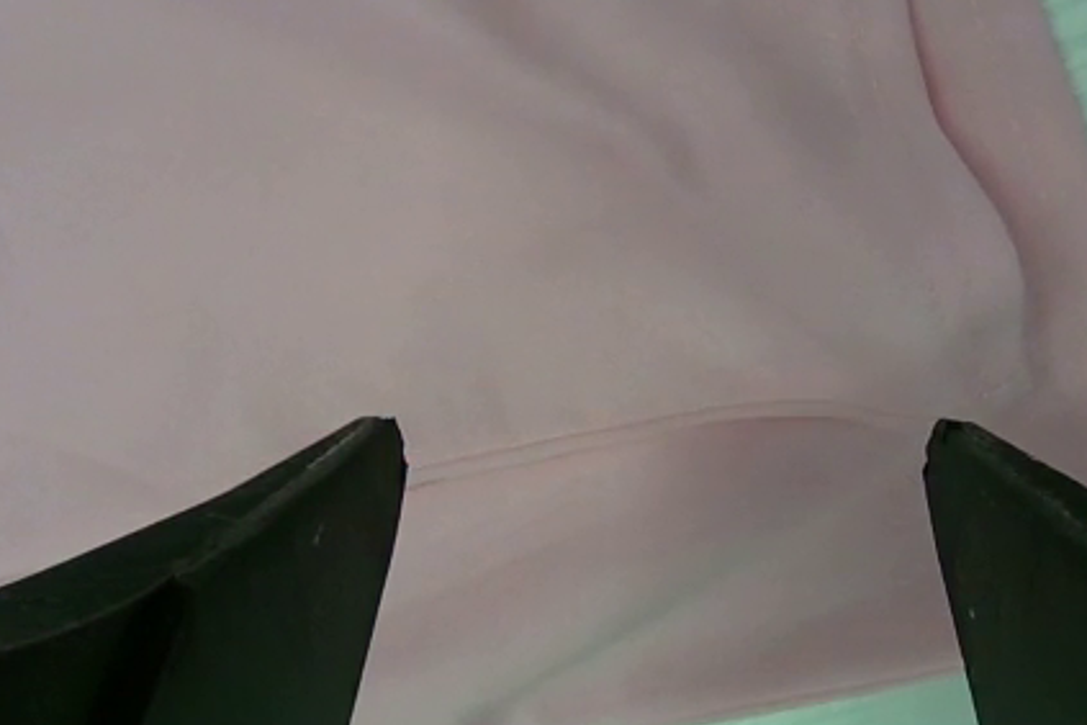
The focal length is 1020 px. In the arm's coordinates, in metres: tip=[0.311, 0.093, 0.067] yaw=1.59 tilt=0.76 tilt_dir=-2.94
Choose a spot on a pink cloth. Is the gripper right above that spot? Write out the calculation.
Pink cloth: pixel (492, 127)
Going straight down, the gripper lands at: (719, 367)
Error right in the image ≈ -0.049 m
Error up in the image ≈ 0.050 m
Image right, in the arm's axes = (cos(yaw), sin(yaw)) = (cos(1.59), sin(1.59)) = (-0.019, 1.000)
Image up, in the arm's axes = (-sin(yaw), cos(yaw)) = (-1.000, -0.019)
Move = error right × image right + error up × image up = -0.049 × (-0.019, 1.000) + 0.050 × (-1.000, -0.019) = (-0.049, -0.050) m
Target = tip + move = (0.311, 0.093) + (-0.049, -0.050) = (0.262, 0.043) m
Distance to move = √((-0.049)² + (-0.050)²) = 0.070 m
Lined up (within 0.02 m)? 0.070 ≥ 0.02, so no
